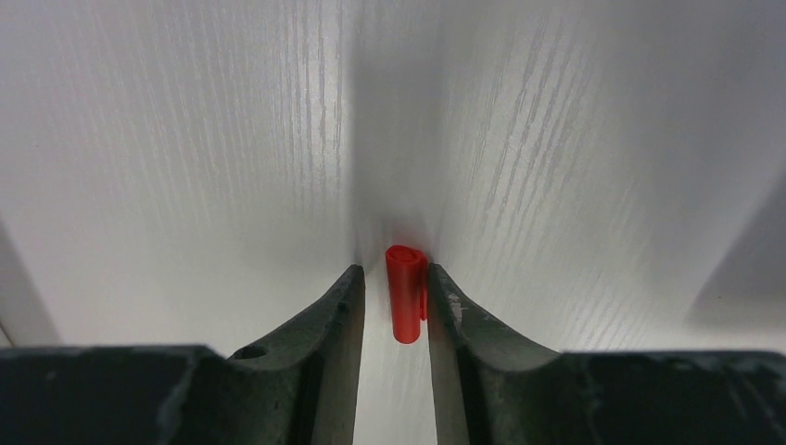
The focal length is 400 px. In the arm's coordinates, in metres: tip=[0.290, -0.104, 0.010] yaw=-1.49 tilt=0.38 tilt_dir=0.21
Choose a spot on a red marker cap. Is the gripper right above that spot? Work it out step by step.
Red marker cap: pixel (408, 261)
Where the gripper would land: (394, 273)
Offset right in the picture ≈ 0.006 m
Offset up in the picture ≈ 0.009 m
Picture right, in the arm's axes = (cos(yaw), sin(yaw)) = (cos(-1.49), sin(-1.49)) = (0.081, -0.997)
Picture up, in the arm's axes = (-sin(yaw), cos(yaw)) = (0.997, 0.081)
Move = offset right × picture right + offset up × picture up = 0.006 × (0.081, -0.997) + 0.009 × (0.997, 0.081) = (0.009, -0.005) m
New position = tip + move = (0.290, -0.104) + (0.009, -0.005) = (0.299, -0.109) m
Distance to move = √(0.009² + (-0.005)²) = 0.010 m
Lined up (within 0.02 m)? 0.010 < 0.02, so yes
